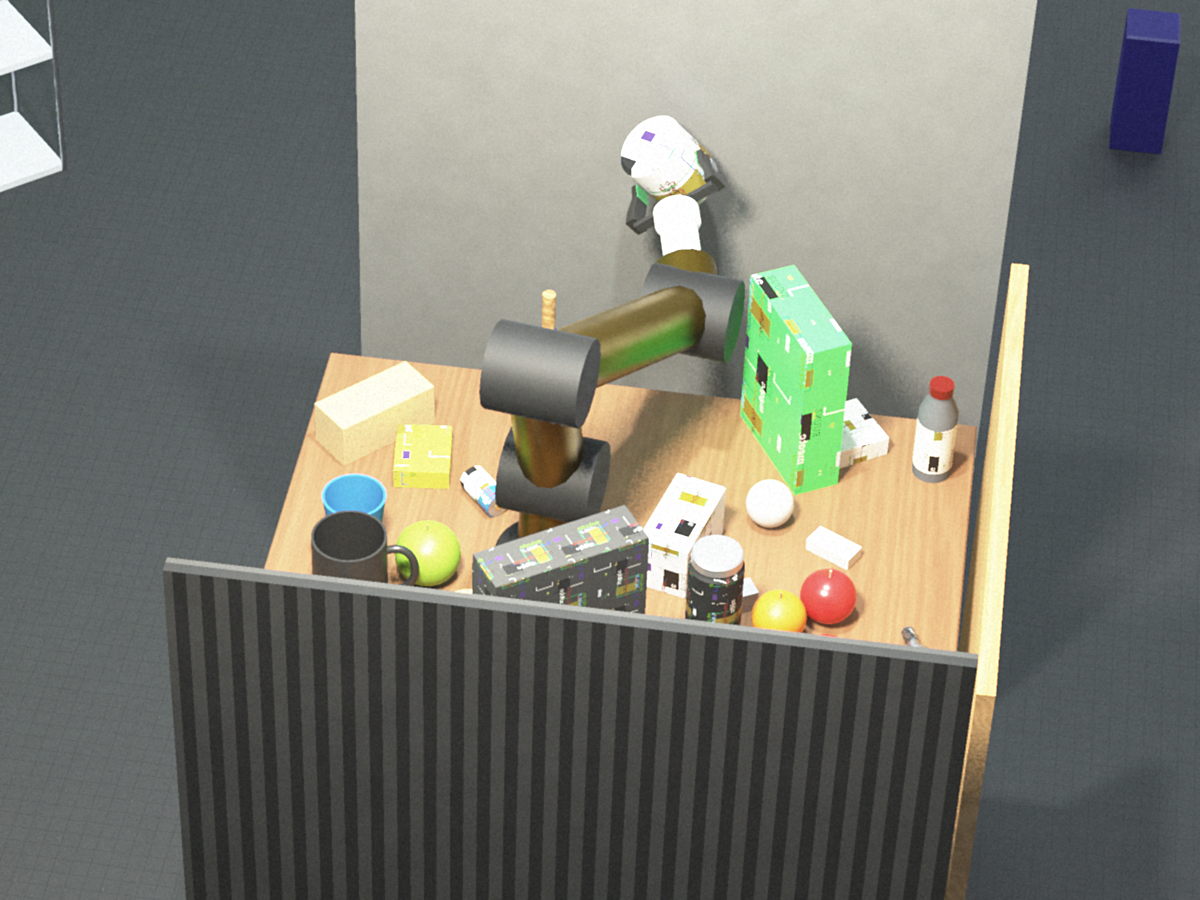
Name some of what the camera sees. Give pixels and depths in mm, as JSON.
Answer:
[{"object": "battery", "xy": [481, 489], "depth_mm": 4211}, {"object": "bottle", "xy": [936, 432], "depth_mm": 4235}]

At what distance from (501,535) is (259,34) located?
98.12 inches

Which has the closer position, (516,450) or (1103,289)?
(516,450)

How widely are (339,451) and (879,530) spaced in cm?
66.1

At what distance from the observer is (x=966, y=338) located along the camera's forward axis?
4.60 metres

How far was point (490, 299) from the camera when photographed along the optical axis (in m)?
4.66

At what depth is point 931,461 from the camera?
13.997 ft

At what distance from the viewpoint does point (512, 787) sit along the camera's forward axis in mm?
3749

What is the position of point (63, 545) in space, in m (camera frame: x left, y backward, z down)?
(0.823, -5.391, 0.146)

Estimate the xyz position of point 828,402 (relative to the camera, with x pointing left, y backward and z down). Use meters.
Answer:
(-0.272, -4.183, -0.057)

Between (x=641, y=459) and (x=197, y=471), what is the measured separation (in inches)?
55.14

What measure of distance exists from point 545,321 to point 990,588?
0.76 metres

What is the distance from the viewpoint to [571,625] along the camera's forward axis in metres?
3.58

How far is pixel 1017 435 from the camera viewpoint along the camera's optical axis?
5653 mm

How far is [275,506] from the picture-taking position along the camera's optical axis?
17.954ft

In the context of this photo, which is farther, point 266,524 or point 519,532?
point 266,524

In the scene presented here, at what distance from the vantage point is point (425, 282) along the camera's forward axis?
466.1 cm

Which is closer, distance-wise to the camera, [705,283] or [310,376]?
[705,283]
